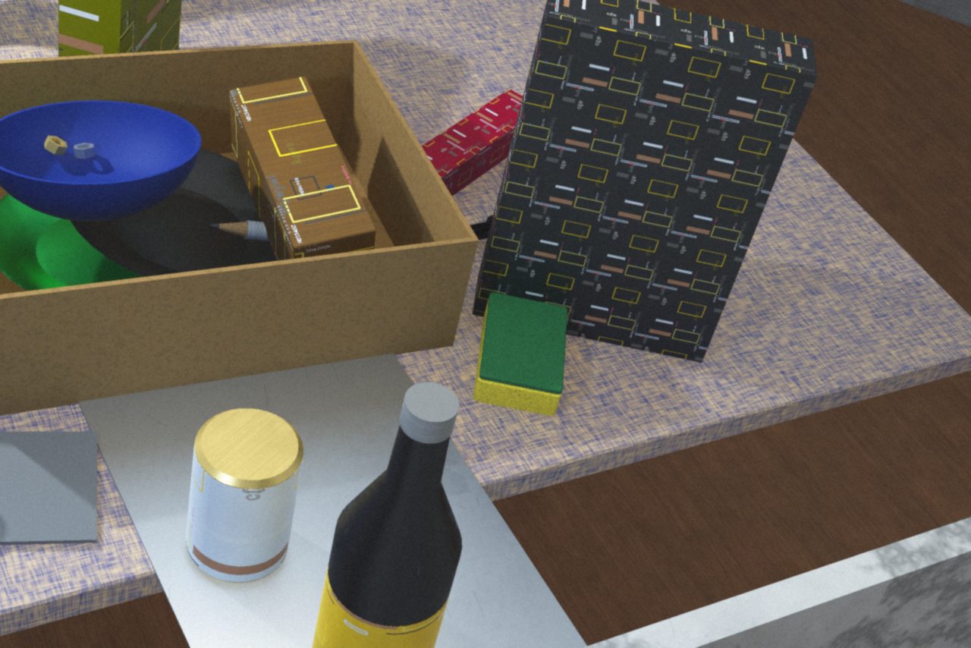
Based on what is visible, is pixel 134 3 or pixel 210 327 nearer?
pixel 210 327

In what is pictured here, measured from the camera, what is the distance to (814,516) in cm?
215.2

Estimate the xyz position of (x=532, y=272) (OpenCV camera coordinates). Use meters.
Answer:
(0.041, -0.045, 1.280)

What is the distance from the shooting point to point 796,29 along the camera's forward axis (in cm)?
325.0

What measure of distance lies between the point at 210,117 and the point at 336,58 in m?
0.131

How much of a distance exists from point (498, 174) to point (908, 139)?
174.8 centimetres

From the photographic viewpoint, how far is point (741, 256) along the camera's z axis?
1248mm

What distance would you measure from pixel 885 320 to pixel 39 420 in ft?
2.608

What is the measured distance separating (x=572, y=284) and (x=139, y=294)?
382 millimetres

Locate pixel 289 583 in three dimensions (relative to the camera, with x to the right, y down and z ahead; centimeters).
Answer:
(-14.1, 18.7, 106.0)

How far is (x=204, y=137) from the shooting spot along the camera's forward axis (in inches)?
54.98

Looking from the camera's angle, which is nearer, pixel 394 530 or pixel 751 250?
pixel 394 530

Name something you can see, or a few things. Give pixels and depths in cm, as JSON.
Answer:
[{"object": "bowl", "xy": [116, 158], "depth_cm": 125.9}, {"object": "can", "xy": [243, 494], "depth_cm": 98.3}]

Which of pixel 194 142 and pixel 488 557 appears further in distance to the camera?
pixel 194 142

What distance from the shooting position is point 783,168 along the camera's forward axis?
159.5 centimetres

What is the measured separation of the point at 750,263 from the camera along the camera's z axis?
1457mm

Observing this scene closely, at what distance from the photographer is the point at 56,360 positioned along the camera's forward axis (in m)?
1.110

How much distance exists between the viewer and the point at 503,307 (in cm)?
128.4
